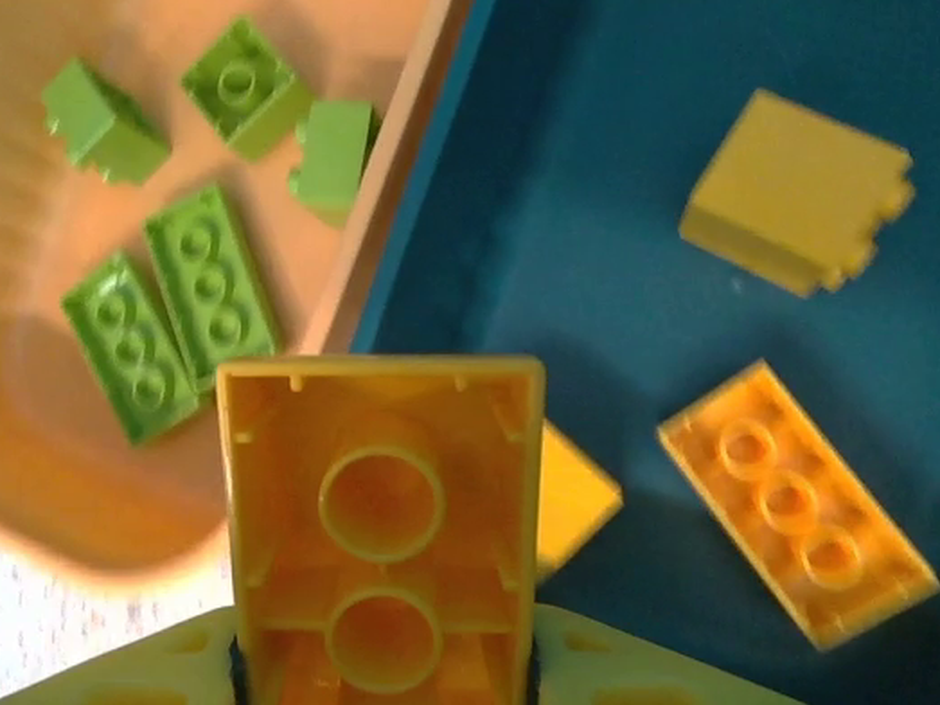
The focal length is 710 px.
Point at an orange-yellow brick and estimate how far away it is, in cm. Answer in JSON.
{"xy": [825, 547], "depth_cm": 17.3}
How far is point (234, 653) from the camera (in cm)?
7.8
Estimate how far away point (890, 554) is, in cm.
16.8
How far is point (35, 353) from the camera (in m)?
0.271
